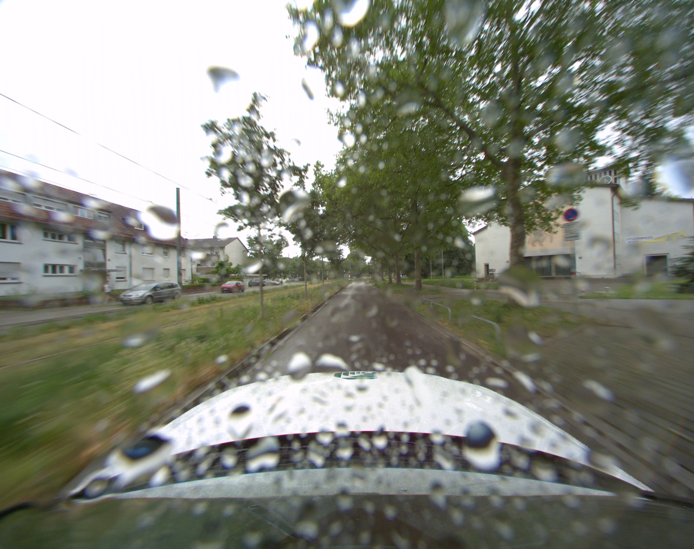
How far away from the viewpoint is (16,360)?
5.58 metres

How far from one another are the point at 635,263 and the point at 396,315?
47735 millimetres

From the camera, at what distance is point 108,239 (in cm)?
2577

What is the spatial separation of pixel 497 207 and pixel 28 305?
29.5m

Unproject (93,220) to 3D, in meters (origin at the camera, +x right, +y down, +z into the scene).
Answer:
(-25.11, -5.05, 25.22)

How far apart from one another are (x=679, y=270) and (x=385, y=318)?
643 inches

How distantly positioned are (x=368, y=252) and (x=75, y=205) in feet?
105

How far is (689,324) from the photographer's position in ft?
21.5

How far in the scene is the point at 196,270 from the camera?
57392mm

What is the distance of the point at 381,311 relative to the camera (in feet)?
35.7

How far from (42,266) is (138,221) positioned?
11.6 metres

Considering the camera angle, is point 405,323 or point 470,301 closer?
point 405,323

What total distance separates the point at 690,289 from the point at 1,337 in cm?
2750

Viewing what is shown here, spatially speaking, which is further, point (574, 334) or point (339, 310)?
point (339, 310)

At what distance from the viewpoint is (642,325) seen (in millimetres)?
6801

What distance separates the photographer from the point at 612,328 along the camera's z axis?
260 inches

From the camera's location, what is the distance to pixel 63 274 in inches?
863

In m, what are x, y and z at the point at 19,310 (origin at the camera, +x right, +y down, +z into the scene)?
(-20.00, 2.23, 15.63)

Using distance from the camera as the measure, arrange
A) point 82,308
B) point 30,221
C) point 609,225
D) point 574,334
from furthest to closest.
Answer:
point 609,225, point 30,221, point 82,308, point 574,334

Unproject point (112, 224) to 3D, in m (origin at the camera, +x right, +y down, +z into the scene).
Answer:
(-24.95, -5.00, 27.03)

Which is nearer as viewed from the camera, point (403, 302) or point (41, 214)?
point (403, 302)

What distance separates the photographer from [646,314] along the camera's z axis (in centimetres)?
818

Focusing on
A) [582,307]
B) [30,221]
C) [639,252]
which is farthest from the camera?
[639,252]
